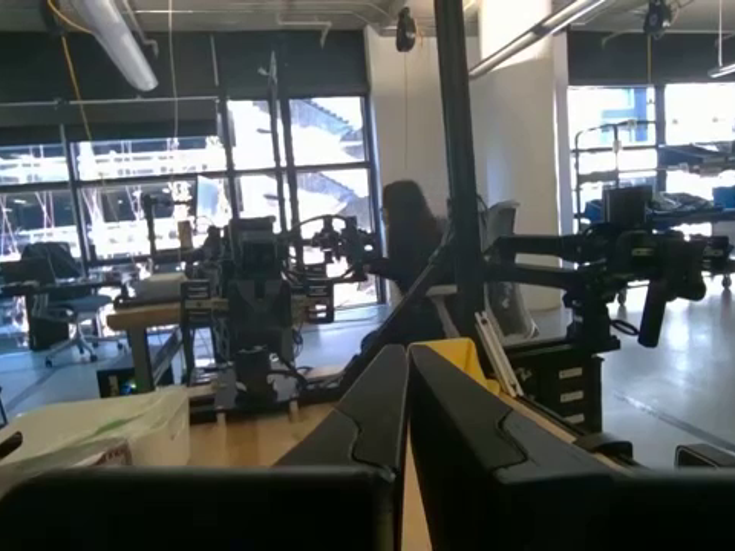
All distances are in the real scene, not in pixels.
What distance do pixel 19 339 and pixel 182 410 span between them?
12.904 feet

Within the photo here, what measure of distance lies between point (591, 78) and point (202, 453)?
5.034 meters

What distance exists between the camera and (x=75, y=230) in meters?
3.844

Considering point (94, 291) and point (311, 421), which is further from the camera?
point (94, 291)

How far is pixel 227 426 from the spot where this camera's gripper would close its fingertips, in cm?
66.3

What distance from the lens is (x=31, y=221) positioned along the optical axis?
378.4 cm

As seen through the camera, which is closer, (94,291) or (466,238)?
(466,238)

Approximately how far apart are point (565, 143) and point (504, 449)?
15.678 ft

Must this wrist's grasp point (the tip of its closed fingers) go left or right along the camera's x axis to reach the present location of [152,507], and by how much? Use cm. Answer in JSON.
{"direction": "left", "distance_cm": 2.5}

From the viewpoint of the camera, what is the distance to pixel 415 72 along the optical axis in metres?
4.261

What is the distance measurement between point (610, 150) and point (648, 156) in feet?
1.324

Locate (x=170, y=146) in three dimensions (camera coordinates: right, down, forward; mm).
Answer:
(-1586, -1042, 3990)

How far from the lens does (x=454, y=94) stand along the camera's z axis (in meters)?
0.766

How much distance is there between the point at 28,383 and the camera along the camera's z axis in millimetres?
3538

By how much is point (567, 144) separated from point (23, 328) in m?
4.666

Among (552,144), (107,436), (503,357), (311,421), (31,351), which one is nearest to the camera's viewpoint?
(107,436)

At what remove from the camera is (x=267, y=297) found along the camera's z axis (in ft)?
2.002

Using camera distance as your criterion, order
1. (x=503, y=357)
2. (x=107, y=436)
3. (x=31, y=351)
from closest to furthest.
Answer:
1. (x=107, y=436)
2. (x=503, y=357)
3. (x=31, y=351)

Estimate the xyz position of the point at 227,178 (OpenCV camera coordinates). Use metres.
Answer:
(-1.149, -0.797, 4.070)

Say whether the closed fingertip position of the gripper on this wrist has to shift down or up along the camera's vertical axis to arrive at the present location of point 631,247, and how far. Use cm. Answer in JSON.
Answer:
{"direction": "up", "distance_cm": 6.4}

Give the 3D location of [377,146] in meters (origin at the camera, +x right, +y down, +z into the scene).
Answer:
(0.085, -1.112, 4.277)

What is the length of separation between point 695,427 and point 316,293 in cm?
249.0

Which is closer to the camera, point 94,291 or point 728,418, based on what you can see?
point 728,418

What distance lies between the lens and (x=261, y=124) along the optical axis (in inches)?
161.88

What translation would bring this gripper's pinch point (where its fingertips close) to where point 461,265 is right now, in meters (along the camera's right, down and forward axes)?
(0.143, -0.036, 0.699)

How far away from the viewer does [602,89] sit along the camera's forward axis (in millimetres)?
4623

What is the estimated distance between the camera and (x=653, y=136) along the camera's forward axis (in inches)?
185.41
